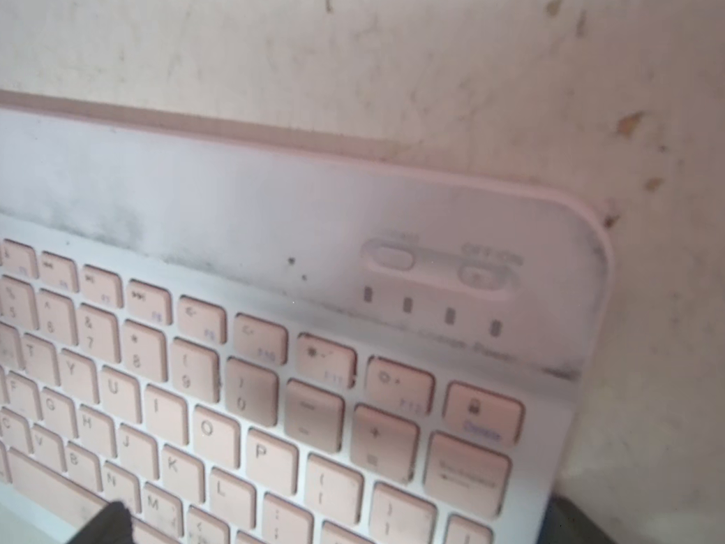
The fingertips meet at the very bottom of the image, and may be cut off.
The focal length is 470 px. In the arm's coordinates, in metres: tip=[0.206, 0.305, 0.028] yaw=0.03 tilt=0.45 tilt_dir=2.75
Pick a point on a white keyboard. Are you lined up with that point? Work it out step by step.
White keyboard: at (277, 346)
Going straight down, the gripper lands at: (369, 471)
Offset right in the image ≈ -0.024 m
Offset up in the image ≈ 0.026 m
Image right, in the arm's axes = (cos(yaw), sin(yaw)) = (cos(0.03), sin(0.03)) = (1.000, 0.030)
Image up, in the arm's axes = (-sin(yaw), cos(yaw)) = (-0.030, 1.000)
Move = offset right × image right + offset up × image up = -0.024 × (1.000, 0.030) + 0.026 × (-0.030, 1.000) = (-0.025, 0.025) m
Goal = tip + move = (0.206, 0.305) + (-0.025, 0.025) = (0.181, 0.330) m
Distance to move = √((-0.025)² + 0.025²) = 0.035 m
Lined up (within 0.02 m)? 0.035 ≥ 0.02, so no
